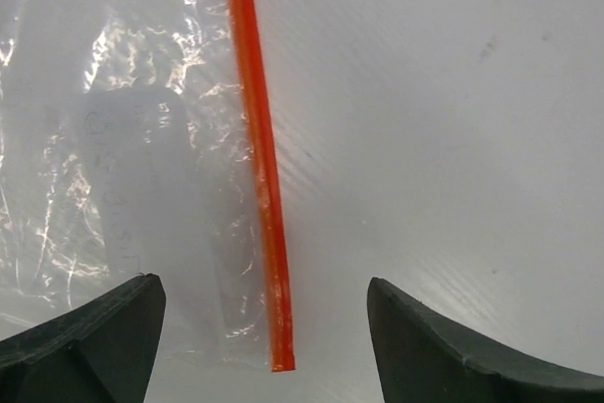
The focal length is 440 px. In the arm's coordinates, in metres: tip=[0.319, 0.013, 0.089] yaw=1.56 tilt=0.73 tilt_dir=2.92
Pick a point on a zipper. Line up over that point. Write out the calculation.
Zipper: at (263, 172)
Going straight down, the gripper lands at: (242, 240)
Offset right in the picture ≈ 0.011 m
Offset up in the picture ≈ 0.036 m
Picture right, in the arm's axes = (cos(yaw), sin(yaw)) = (cos(1.56), sin(1.56)) = (0.011, 1.000)
Picture up, in the arm's axes = (-sin(yaw), cos(yaw)) = (-1.000, 0.011)
Move = offset right × picture right + offset up × picture up = 0.011 × (0.011, 1.000) + 0.036 × (-1.000, 0.011) = (-0.036, 0.011) m
Goal = tip + move = (0.319, 0.013) + (-0.036, 0.011) = (0.283, 0.024) m
Distance to move = √((-0.036)² + 0.011²) = 0.038 m
Lined up to begin with (within 0.02 m)? 0.038 ≥ 0.02, so no
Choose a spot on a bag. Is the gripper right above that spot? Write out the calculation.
Bag: at (46, 192)
Going straight down, the gripper lands at: (242, 240)
Offset right in the picture ≈ -0.095 m
Offset up in the picture ≈ 0.027 m
Picture right, in the arm's axes = (cos(yaw), sin(yaw)) = (cos(1.56), sin(1.56)) = (0.011, 1.000)
Picture up, in the arm's axes = (-sin(yaw), cos(yaw)) = (-1.000, 0.011)
Move = offset right × picture right + offset up × picture up = -0.095 × (0.011, 1.000) + 0.027 × (-1.000, 0.011) = (-0.028, -0.095) m
Goal = tip + move = (0.319, 0.013) + (-0.028, -0.095) = (0.291, -0.082) m
Distance to move = √((-0.028)² + (-0.095)²) = 0.099 m
Lined up (within 0.02 m)? 0.099 ≥ 0.02, so no
